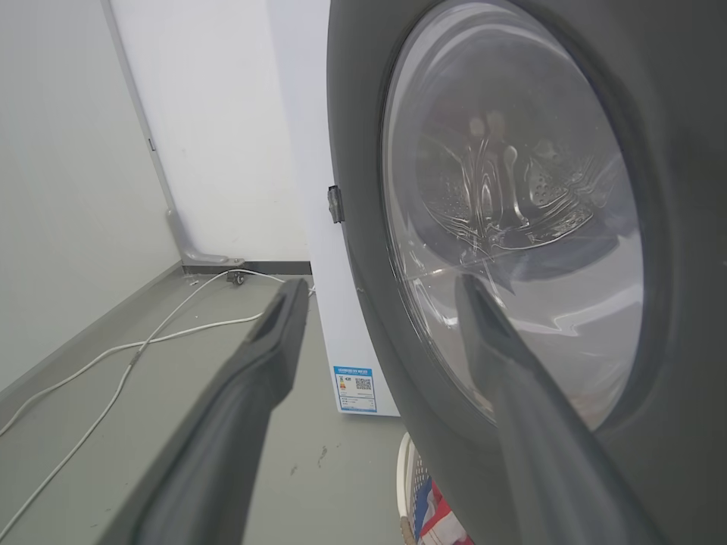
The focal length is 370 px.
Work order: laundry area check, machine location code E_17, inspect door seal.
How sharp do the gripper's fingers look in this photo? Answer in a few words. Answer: Blurry and out of focus.
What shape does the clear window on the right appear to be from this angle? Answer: It appears as a tall oval.
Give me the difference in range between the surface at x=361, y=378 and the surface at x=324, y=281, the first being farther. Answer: approx. 8.8 cm
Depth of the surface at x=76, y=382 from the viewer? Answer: approx. 94.3 cm
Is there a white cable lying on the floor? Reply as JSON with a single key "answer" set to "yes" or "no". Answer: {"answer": "yes"}
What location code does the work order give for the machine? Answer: The work order gives the location code E_17.
